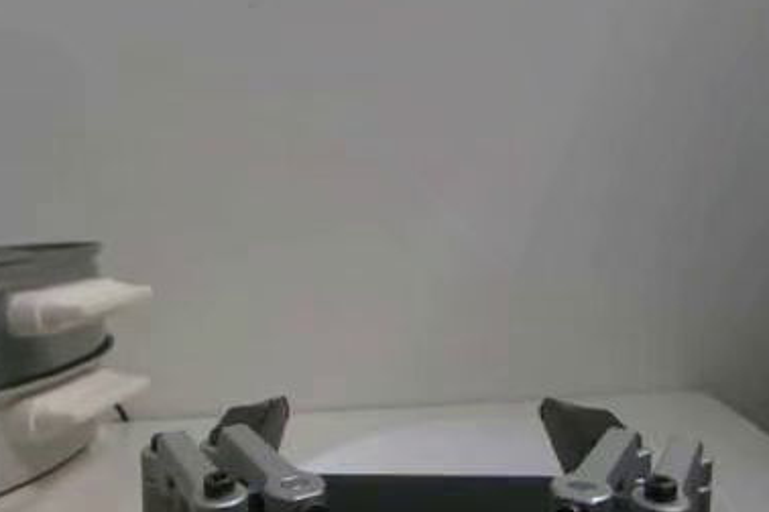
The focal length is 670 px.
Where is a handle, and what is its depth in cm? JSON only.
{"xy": [49, 309], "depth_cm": 36.4}
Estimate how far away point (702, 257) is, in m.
0.738
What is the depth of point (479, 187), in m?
0.739
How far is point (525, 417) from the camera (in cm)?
70.5
